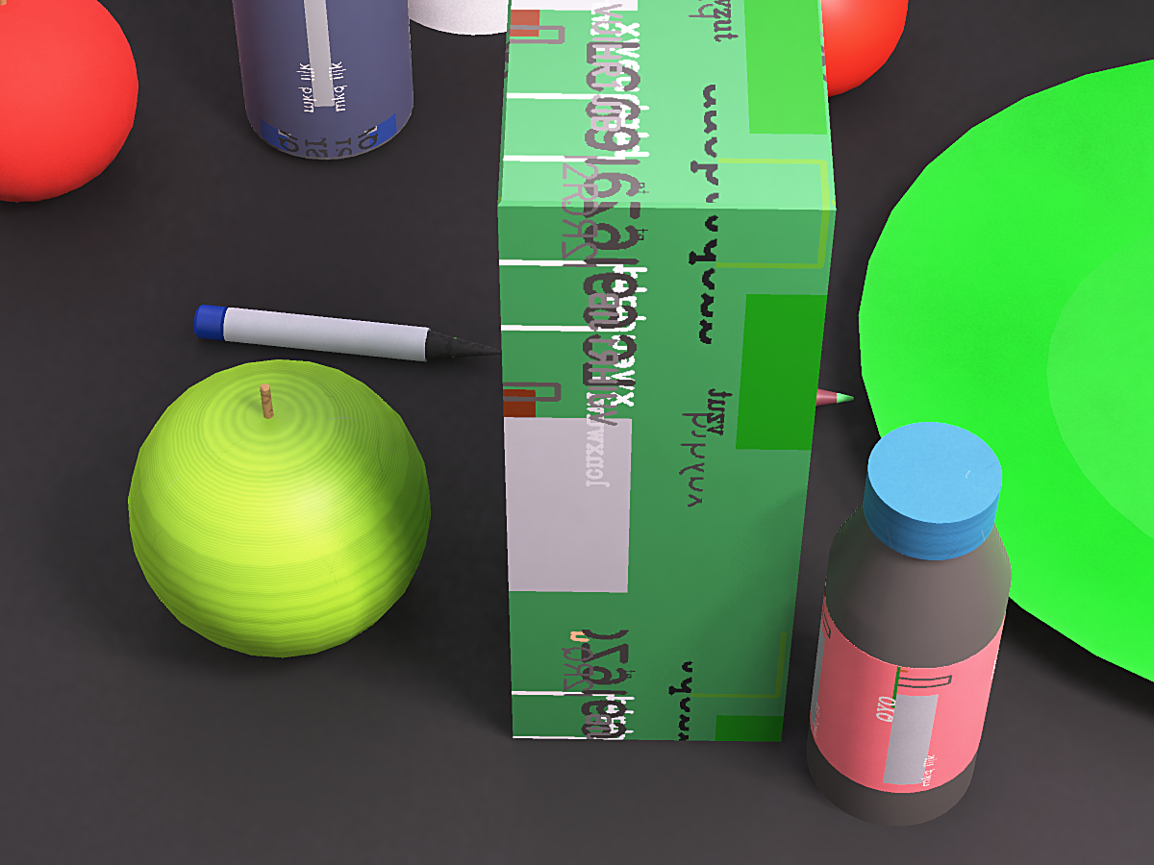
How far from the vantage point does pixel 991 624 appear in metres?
0.604

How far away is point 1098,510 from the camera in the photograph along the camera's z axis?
716mm

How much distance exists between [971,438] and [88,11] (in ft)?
1.062

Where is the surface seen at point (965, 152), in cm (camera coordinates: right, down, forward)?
(11.7, -8.5, 79.2)

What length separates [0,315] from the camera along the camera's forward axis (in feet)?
2.535

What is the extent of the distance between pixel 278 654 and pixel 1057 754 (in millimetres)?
200

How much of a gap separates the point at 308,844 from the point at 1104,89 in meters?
0.350

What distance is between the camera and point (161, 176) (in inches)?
32.01

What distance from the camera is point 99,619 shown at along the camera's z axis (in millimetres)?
698

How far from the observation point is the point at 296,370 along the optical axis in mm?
666

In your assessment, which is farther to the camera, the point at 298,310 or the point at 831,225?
the point at 298,310

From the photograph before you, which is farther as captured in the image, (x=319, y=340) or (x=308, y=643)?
(x=319, y=340)

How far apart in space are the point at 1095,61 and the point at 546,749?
322 millimetres

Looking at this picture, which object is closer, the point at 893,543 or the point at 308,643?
the point at 893,543

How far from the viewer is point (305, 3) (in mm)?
766

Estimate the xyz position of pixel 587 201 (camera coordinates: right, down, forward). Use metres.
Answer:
(0.002, -0.047, 0.532)

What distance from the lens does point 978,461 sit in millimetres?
588
